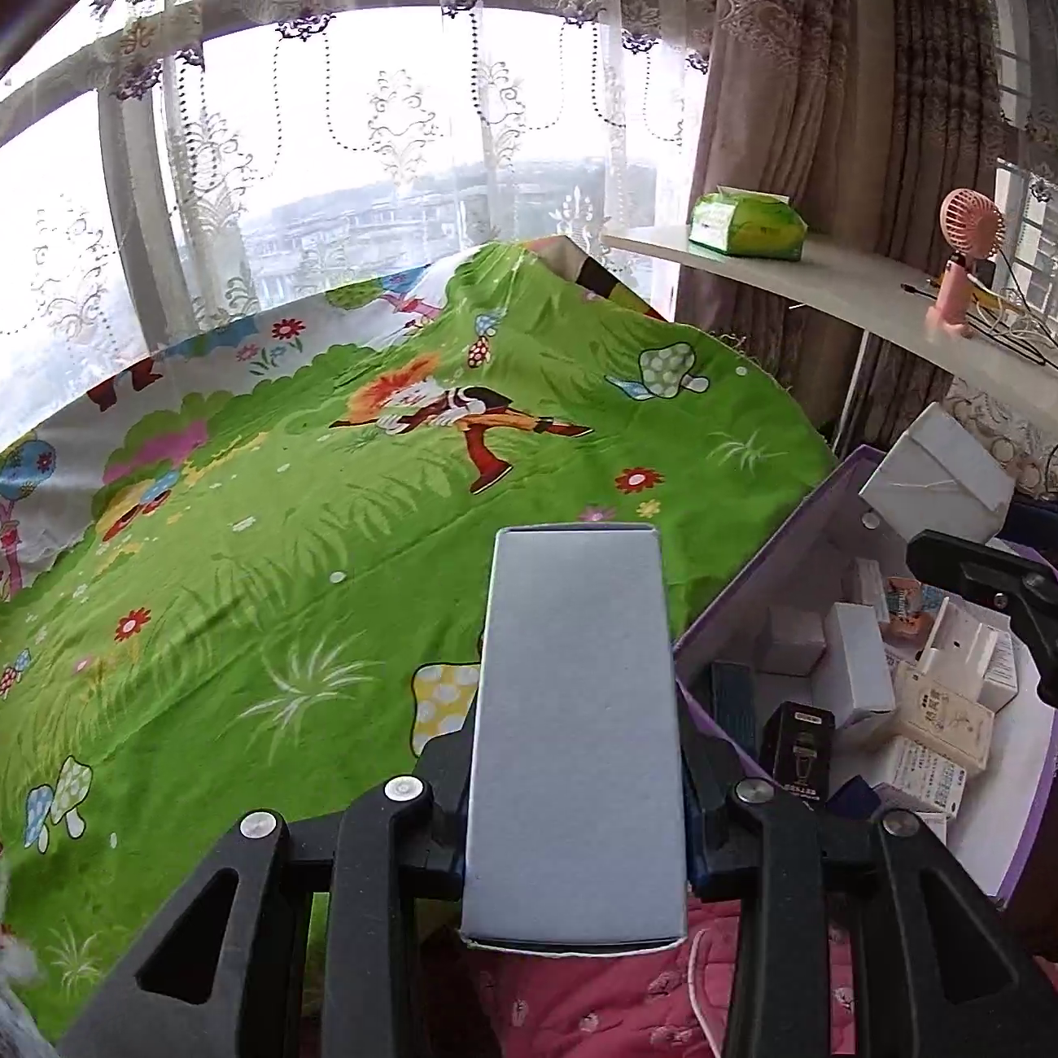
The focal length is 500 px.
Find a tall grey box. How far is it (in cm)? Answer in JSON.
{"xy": [577, 795], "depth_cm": 7.6}
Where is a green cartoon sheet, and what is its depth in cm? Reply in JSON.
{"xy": [211, 596], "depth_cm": 28.4}
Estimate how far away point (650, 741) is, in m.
0.08
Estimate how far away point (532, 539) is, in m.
0.10
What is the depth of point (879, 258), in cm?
73.1
